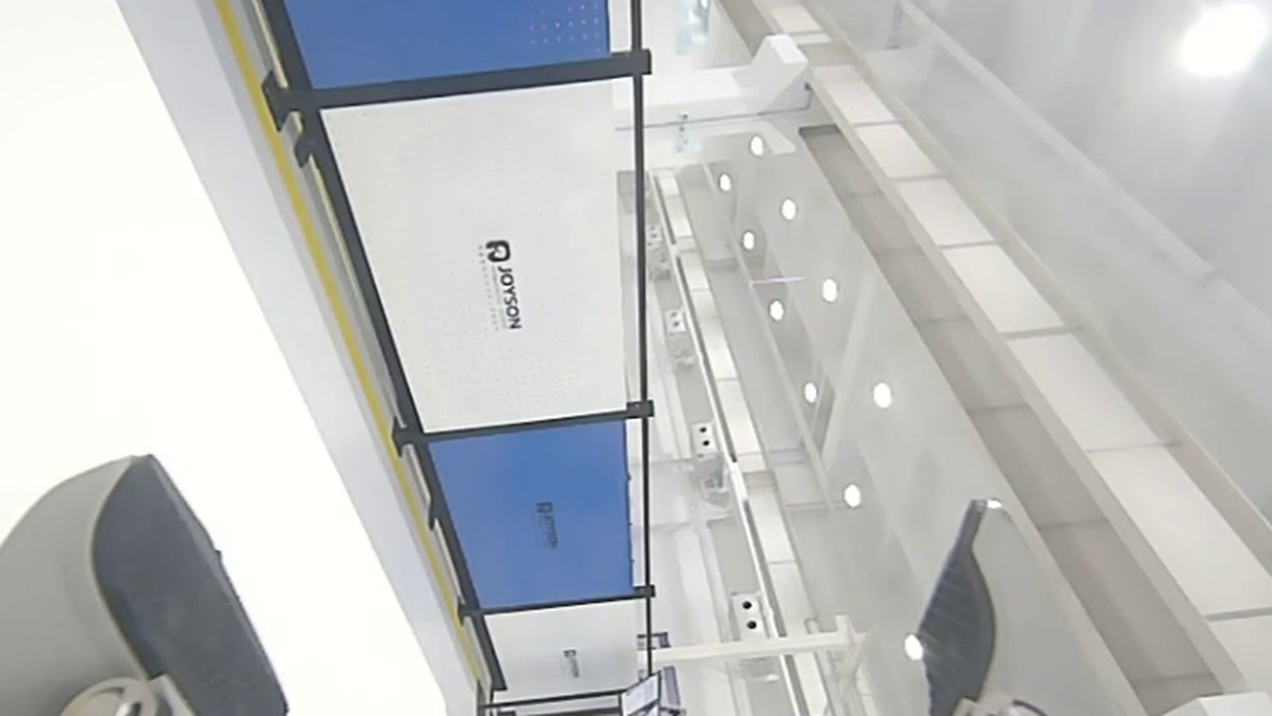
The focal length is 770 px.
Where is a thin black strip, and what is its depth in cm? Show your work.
Pixel: (613, 65)
Edge pixels: (289, 103), (651, 61)
Size in the image = sqrt((651 - 289)^2 + (103 - 61)^2) = 364 px
Physical size ≈ 100.8 cm
Depth = focal length * physical size / size in the image = 770 * 100.8 / 364 = 213.2 cm
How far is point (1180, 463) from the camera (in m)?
4.536
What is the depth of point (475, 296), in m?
2.638
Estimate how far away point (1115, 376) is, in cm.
492.3
